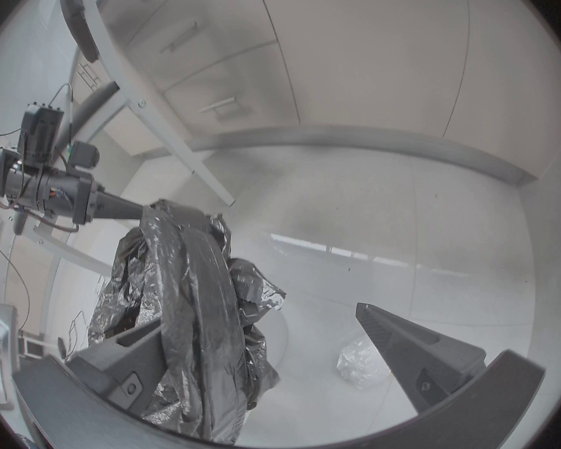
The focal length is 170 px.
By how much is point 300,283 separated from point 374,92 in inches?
18.20

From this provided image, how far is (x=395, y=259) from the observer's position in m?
0.312

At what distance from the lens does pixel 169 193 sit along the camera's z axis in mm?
654

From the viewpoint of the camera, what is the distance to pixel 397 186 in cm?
38.6

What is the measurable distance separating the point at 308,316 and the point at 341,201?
0.282 meters

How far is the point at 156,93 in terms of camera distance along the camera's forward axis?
0.404 m

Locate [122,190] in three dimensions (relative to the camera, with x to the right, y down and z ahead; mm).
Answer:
(-1131, -243, 885)

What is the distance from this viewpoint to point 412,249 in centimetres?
30.9

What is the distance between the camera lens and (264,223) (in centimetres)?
44.2

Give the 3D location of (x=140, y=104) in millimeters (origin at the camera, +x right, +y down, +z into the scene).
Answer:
(-256, -222, 201)

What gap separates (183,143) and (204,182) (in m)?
0.311

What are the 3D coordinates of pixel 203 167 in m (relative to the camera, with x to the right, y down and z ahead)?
(-0.190, -0.142, 0.377)

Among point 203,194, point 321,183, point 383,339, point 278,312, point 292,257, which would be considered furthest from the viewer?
point 203,194

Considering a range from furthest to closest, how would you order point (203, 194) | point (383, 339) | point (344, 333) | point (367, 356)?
point (203, 194)
point (344, 333)
point (367, 356)
point (383, 339)

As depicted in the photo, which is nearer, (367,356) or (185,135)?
(367,356)

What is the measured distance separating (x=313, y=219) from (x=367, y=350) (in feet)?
0.978

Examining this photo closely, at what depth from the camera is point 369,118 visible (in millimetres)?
350

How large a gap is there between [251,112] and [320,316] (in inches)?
21.81

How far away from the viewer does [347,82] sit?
0.951 ft

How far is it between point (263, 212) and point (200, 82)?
43.2cm

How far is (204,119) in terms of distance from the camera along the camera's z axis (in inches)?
19.10

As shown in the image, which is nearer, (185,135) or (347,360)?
(347,360)

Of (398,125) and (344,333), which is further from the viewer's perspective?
(398,125)
